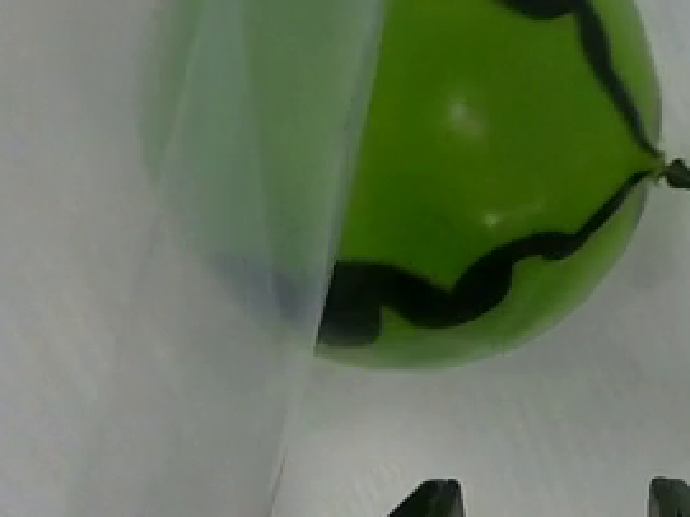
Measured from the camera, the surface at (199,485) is 8.8 inches away.
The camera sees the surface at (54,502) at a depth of 8.8 inches.
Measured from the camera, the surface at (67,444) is 8.7 inches away.
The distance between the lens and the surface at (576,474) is 9.0 inches.
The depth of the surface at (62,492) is 8.7 inches.
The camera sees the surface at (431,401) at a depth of 8.8 inches.
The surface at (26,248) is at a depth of 8.5 inches.
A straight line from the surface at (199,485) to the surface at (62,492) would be 1.1 inches long.
